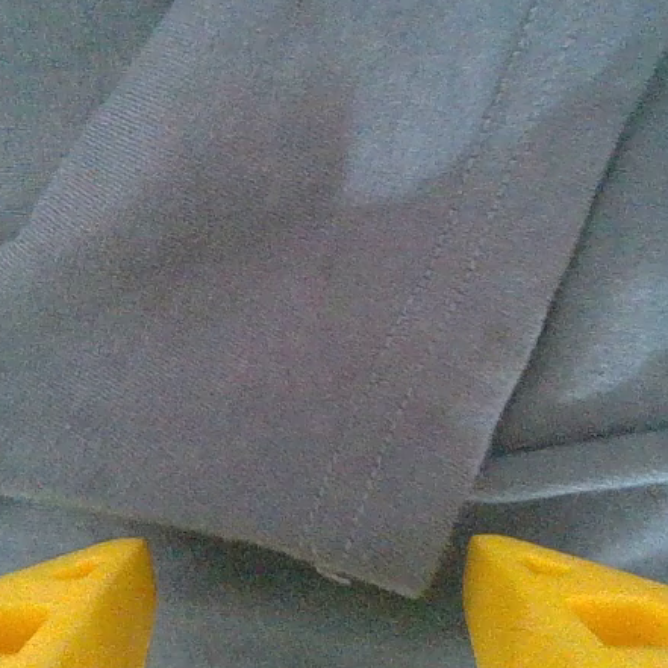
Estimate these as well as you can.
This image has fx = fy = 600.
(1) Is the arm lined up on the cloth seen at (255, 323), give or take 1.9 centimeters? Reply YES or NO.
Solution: NO
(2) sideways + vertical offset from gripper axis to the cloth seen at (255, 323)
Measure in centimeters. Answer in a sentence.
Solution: Go 0.9 centimeters left and 3.2 centimeters up.
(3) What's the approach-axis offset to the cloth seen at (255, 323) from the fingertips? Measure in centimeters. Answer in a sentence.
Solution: That'd be 2.3 centimeters.
